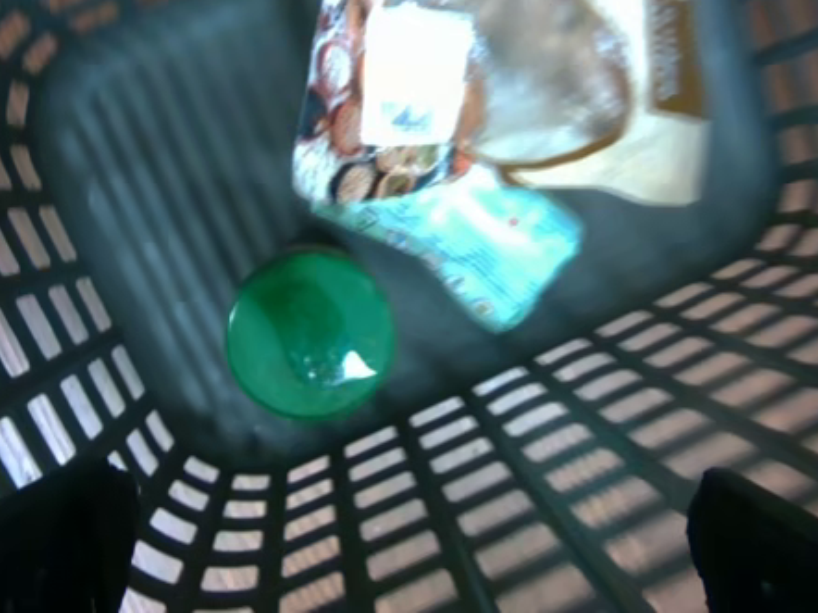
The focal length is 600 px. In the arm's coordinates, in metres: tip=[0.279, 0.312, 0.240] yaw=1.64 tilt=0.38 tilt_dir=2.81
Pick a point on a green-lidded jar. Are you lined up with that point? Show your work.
Green-lidded jar: pixel (313, 343)
Spot straight below the gripper: (349, 331)
Offset right in the image ≈ -0.013 m
Offset up in the image ≈ -0.005 m
Image right, in the arm's axes = (cos(yaw), sin(yaw)) = (cos(1.64), sin(1.64)) = (-0.069, 0.998)
Image up, in the arm's axes = (-sin(yaw), cos(yaw)) = (-0.998, -0.069)
Move = offset right · image right + offset up · image up = -0.013 · (-0.069, 0.998) + (-0.005) · (-0.998, -0.069) = (0.006, -0.013) m
New position = tip + move = (0.279, 0.312) + (0.006, -0.013) = (0.285, 0.299) m
Length of the move = √(0.006² + (-0.013)²) = 0.014 m
Lined up (within 0.02 m)? 0.014 < 0.02, so yes
